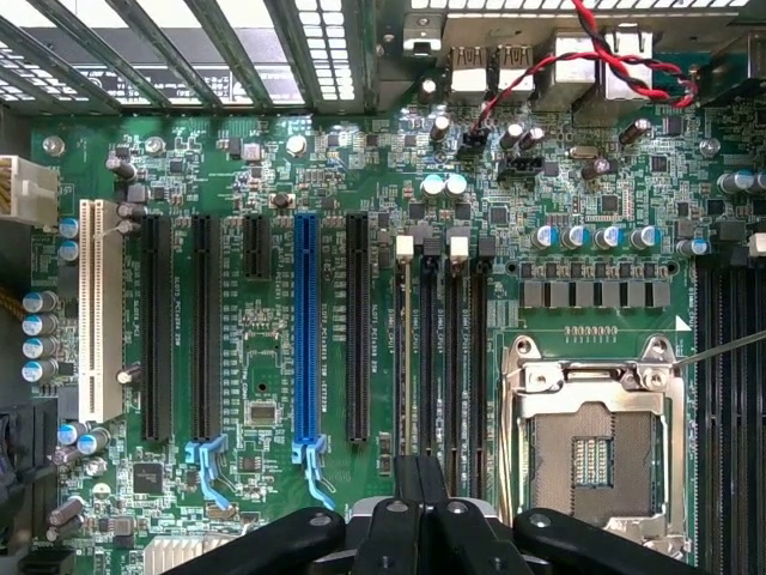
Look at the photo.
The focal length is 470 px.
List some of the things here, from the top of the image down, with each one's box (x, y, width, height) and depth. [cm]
- cylindrical capacitor: [430, 115, 20, 28]; 18.4 cm
- cylindrical capacitor: [618, 119, 34, 27]; 18.4 cm
- cylindrical capacitor: [499, 123, 24, 28]; 18.3 cm
- cylindrical capacitor: [518, 127, 27, 24]; 18.3 cm
- cylindrical capacitor: [105, 157, 31, 24]; 18.8 cm
- cylindrical capacitor: [717, 170, 38, 24]; 18.7 cm
- white PCI slot: [78, 200, 46, 223]; 18.0 cm
- black PCIe slot: [346, 213, 24, 230]; 18.7 cm
- black PCIe slot: [192, 214, 29, 228]; 18.6 cm
- black PCIe slot: [139, 214, 35, 227]; 18.9 cm
- cylindrical capacitor: [630, 225, 27, 25]; 18.6 cm
- cylindrical capacitor: [561, 225, 25, 24]; 18.7 cm
- cylindrical capacitor: [594, 226, 28, 24]; 18.7 cm
- cylindrical capacitor: [676, 238, 33, 20]; 18.6 cm
- cylindrical capacitor: [22, 314, 37, 23]; 18.6 cm
- cylindrical capacitor: [23, 337, 36, 22]; 18.6 cm
- cylindrical capacitor: [22, 358, 37, 25]; 18.5 cm
- cylindrical capacitor: [57, 422, 32, 24]; 18.6 cm
- cylindrical capacitor: [77, 428, 33, 28]; 18.5 cm
- cylindrical capacitor: [48, 496, 37, 31]; 18.9 cm

